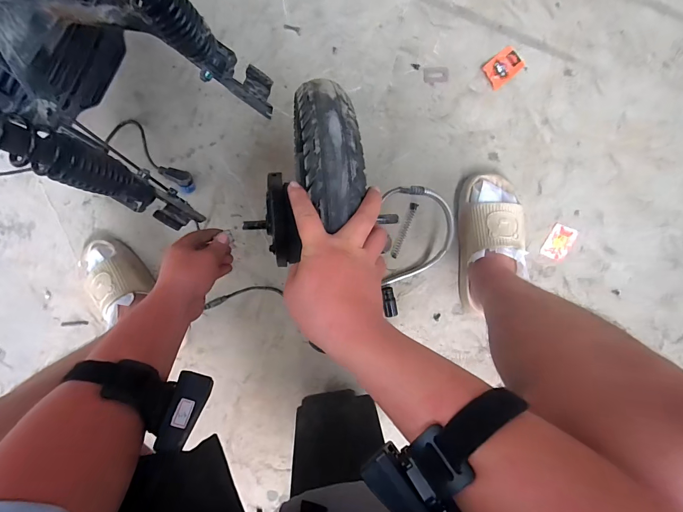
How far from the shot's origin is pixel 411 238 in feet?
2.354

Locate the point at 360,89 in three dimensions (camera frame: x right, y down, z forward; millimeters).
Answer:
(39, -334, 696)

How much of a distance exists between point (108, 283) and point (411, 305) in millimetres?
616

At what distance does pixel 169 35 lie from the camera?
377 mm

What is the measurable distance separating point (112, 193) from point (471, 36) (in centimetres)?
66.6

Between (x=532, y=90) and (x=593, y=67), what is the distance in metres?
0.111

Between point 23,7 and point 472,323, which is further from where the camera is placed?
point 472,323

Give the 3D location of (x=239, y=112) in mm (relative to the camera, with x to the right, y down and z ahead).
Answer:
(-206, -290, 699)

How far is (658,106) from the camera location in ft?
2.158

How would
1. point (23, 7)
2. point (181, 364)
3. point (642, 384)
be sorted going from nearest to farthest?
point (642, 384)
point (23, 7)
point (181, 364)

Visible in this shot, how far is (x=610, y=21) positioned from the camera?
2.099 feet

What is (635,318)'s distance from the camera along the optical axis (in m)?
0.703

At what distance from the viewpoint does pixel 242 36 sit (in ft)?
2.247

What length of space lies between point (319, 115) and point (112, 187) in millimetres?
257

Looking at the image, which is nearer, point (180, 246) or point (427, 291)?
point (180, 246)

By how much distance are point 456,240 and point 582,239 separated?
0.803 ft

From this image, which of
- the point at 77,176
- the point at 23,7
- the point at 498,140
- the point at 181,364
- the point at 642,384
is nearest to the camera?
the point at 642,384

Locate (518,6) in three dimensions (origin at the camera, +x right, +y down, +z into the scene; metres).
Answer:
(0.329, -0.463, 0.642)

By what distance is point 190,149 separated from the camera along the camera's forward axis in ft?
2.367

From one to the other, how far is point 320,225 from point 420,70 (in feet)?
1.669

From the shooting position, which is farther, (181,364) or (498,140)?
(181,364)

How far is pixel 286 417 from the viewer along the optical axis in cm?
79.5

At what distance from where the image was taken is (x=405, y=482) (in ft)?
0.788
